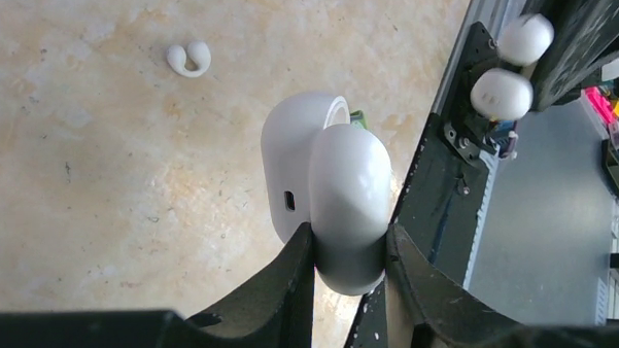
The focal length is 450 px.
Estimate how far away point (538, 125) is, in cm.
66.6
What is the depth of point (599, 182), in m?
0.817
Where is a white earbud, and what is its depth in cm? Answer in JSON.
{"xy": [198, 48], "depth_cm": 28.8}
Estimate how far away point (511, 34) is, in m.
0.119
